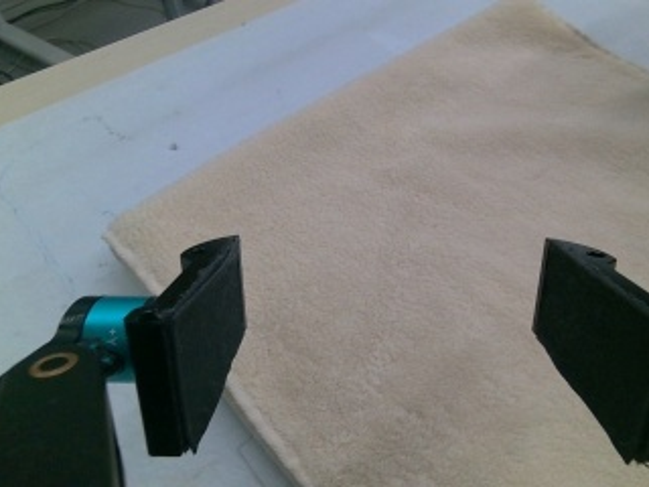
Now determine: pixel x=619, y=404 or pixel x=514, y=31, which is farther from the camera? Pixel x=514, y=31.
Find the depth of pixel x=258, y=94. About 30.9 cm.
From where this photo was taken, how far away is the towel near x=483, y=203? About 24.1 cm.
